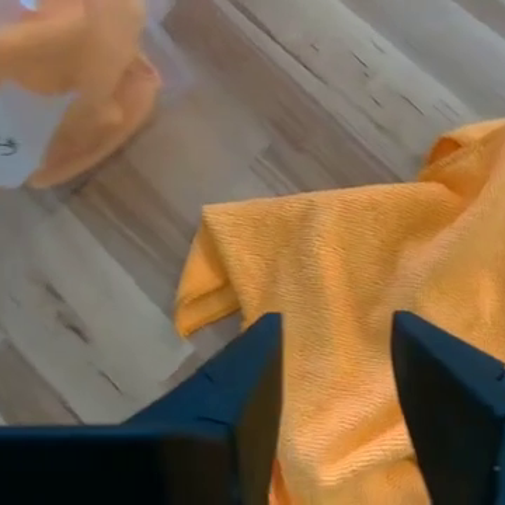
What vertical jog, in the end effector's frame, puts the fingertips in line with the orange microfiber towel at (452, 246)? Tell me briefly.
Move 2.5 cm down.

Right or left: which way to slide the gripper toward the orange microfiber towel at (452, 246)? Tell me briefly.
Right, I think.

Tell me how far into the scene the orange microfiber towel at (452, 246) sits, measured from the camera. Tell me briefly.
It's roughly 24.1 cm from the lens.

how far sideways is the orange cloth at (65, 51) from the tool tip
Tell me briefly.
I'd say 11.8 cm left.

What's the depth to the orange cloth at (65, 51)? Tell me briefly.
Close to 20.7 cm.

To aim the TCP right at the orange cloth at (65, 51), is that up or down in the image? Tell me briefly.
Nudge it up.

